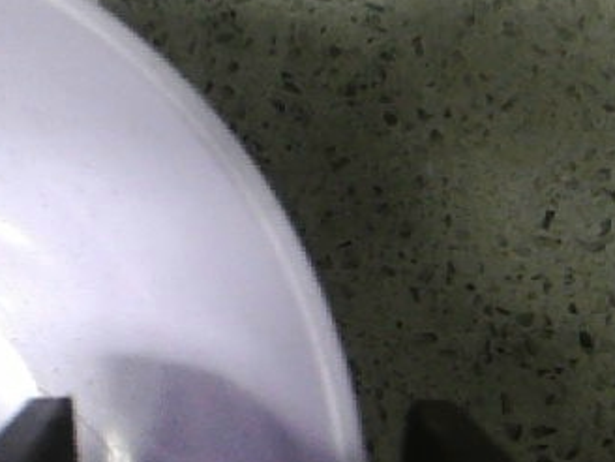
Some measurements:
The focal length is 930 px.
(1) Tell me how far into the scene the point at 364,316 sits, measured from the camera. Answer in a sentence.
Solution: Looking through the camera, the point at 364,316 is about 6.1 in away.
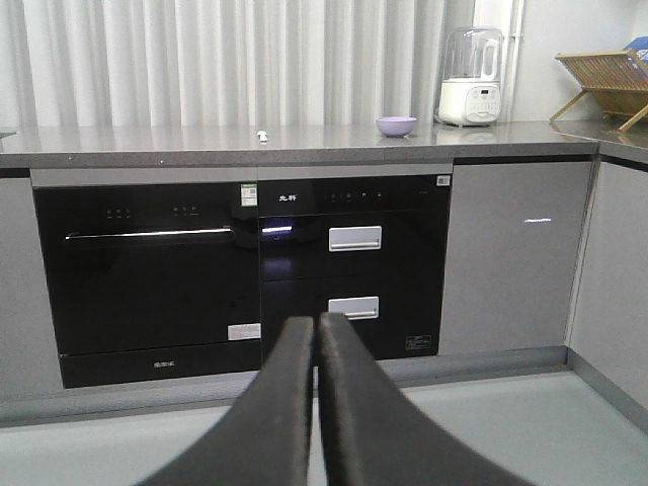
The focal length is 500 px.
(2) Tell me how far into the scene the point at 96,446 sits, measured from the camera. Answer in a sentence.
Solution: Looking through the camera, the point at 96,446 is about 56.5 in away.
